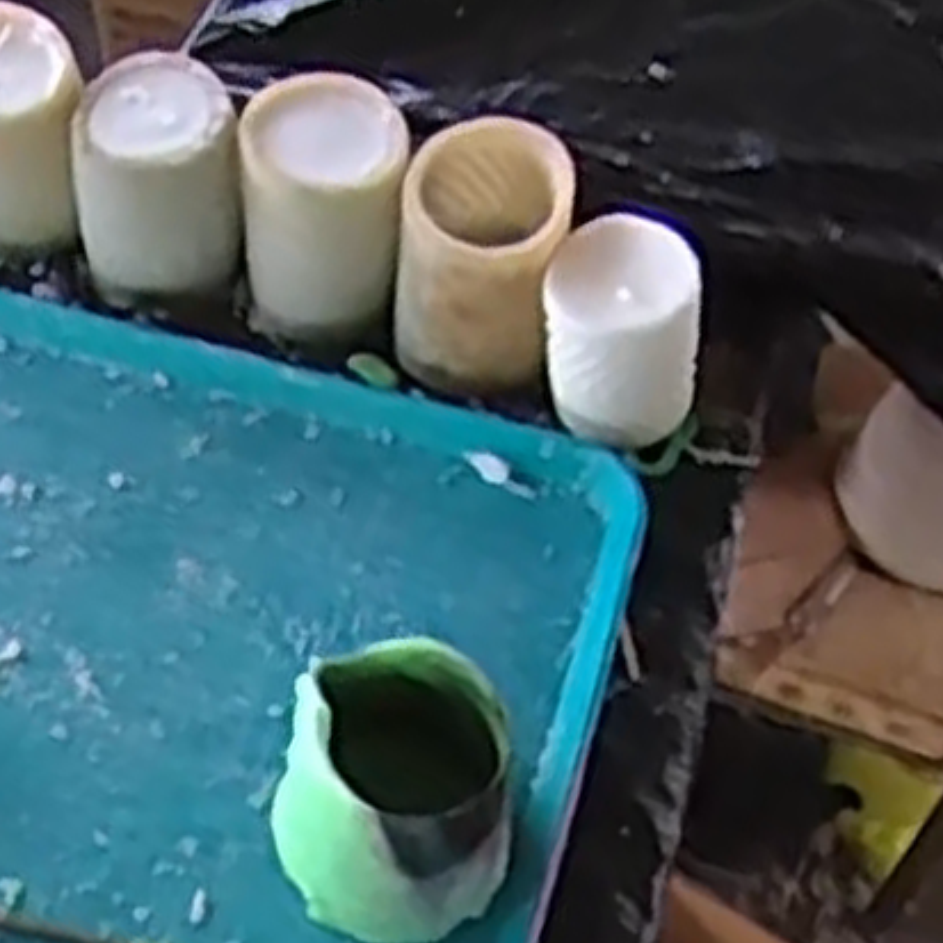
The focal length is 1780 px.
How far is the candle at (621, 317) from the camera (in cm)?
85.7
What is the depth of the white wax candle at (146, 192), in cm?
91.6
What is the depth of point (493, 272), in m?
0.839
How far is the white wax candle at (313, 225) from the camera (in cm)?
90.3
